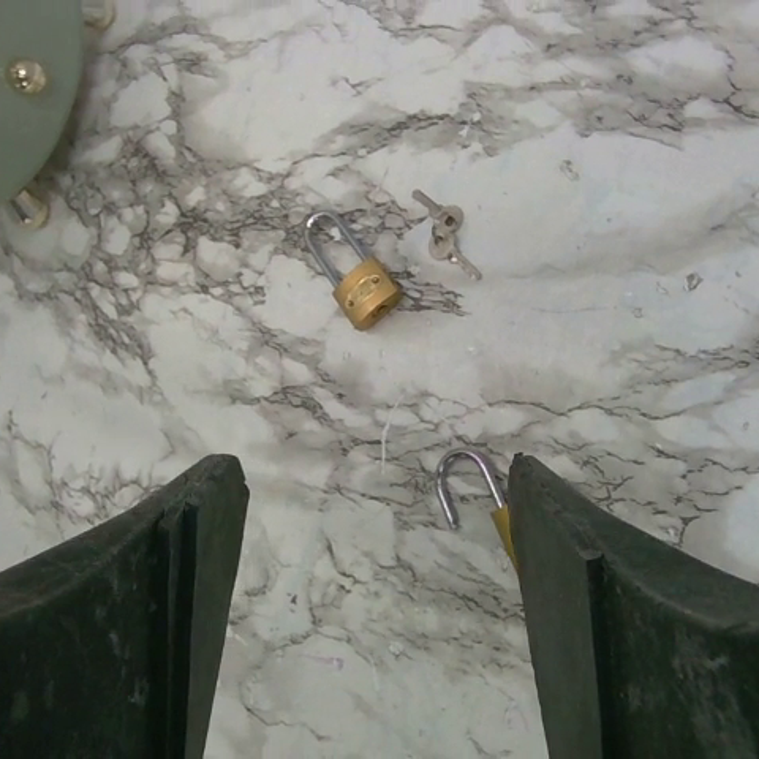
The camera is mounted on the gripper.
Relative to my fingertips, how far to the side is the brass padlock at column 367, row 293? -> It comes to 1.0 centimeters to the left.
